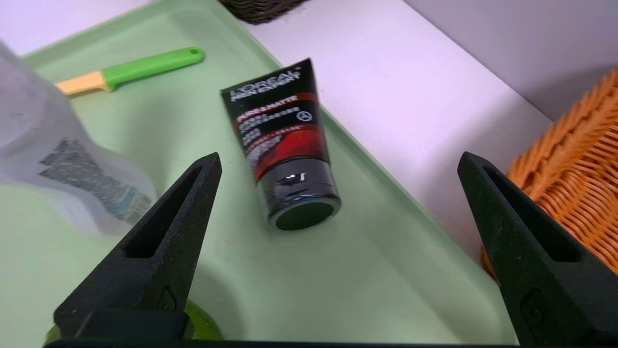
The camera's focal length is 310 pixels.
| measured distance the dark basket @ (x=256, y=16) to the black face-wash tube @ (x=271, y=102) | 0.110 metres |
